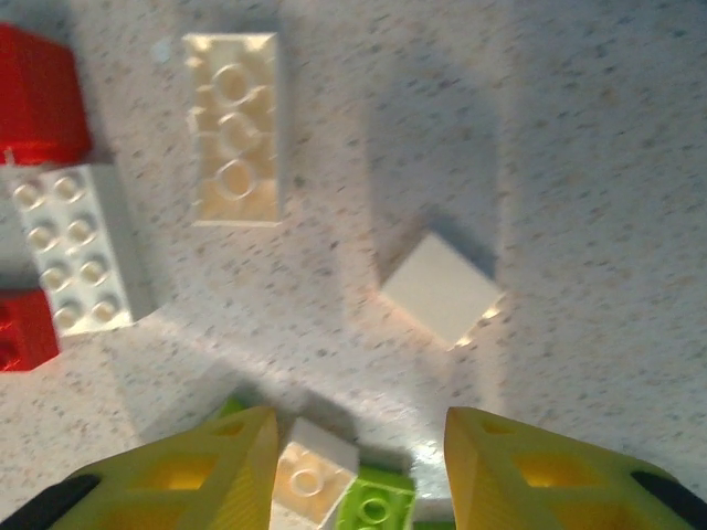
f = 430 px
Input: If a sideways scanning beam hits the white square brick located at (442, 289) after the small white brick located at (315, 479), is it travelling toward the left or right?
Output: Right.
Input: If a vertical line swept across the image from left to right, which would it hit last: the small white brick located at (315, 479) or the white square brick located at (442, 289)?
Output: The white square brick.
Input: With y growing downward, would a filter keeping objects whose y is greater than the y of the small white brick located at (315, 479) keep the white square brick located at (442, 289)?
Output: No.
